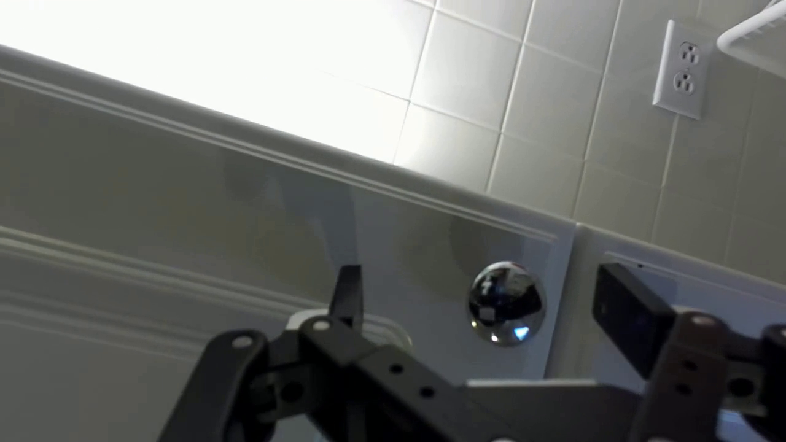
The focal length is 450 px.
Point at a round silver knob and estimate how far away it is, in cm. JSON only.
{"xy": [506, 304], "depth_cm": 16.7}
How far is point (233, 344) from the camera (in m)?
0.106
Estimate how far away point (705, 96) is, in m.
0.562
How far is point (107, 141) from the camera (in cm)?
15.2
